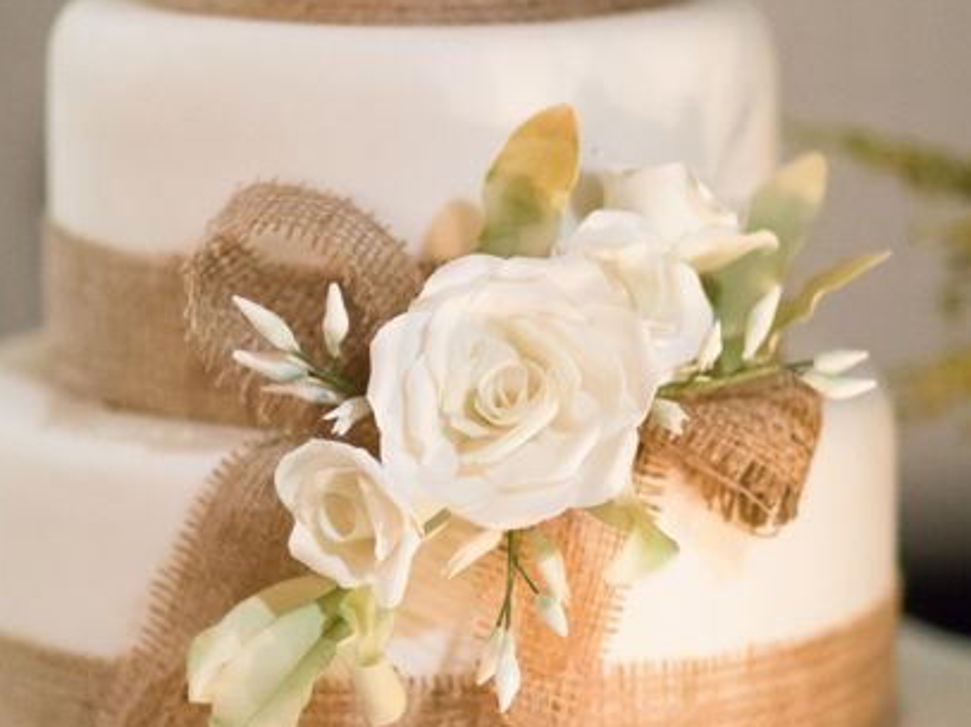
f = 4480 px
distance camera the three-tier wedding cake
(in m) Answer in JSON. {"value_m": 1.13}
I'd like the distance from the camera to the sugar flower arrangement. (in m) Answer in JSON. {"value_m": 1.13}
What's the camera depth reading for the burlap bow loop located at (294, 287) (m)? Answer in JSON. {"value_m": 1.20}
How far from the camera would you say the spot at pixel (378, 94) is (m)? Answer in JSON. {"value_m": 1.20}
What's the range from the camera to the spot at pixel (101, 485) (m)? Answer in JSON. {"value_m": 1.22}
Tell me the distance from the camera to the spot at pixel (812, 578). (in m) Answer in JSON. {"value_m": 1.25}
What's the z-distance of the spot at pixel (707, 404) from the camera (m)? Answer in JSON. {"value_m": 1.19}
